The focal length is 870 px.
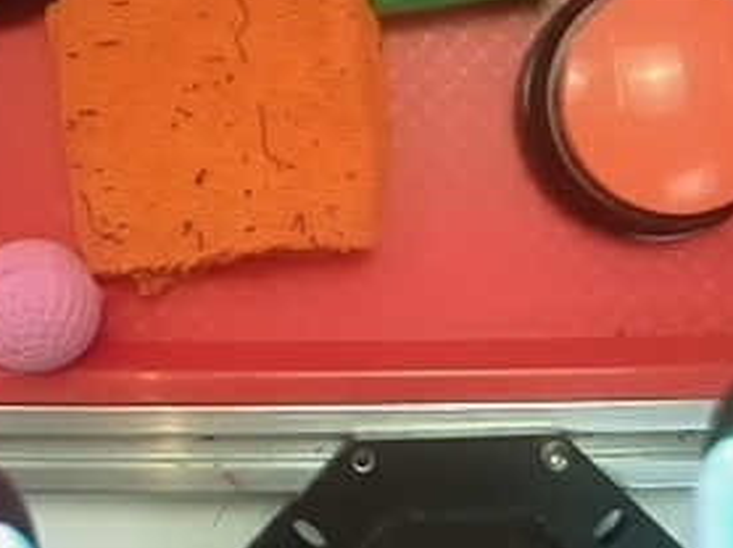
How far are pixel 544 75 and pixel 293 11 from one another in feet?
0.263

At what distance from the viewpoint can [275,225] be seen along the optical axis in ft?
0.862

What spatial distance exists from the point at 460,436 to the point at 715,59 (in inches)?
5.43

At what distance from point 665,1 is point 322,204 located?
11.9 centimetres

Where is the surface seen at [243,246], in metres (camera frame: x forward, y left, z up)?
(0.264, 0.037, 0.008)

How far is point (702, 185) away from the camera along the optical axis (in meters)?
0.254

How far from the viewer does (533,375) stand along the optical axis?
0.276 m

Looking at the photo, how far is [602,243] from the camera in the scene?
0.945 ft

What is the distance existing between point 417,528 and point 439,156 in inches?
4.59

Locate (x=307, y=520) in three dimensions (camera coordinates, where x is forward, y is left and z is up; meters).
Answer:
(0.271, 0.018, -0.075)

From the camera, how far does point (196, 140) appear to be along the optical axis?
10.58 inches

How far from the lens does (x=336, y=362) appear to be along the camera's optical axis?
0.282m

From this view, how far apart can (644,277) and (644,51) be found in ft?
0.257

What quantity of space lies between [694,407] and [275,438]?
13.5cm

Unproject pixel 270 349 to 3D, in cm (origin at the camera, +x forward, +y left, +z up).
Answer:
(28.6, 3.1, -2.4)

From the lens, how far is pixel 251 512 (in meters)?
0.291

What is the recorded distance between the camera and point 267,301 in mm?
288

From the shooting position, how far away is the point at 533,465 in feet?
0.883
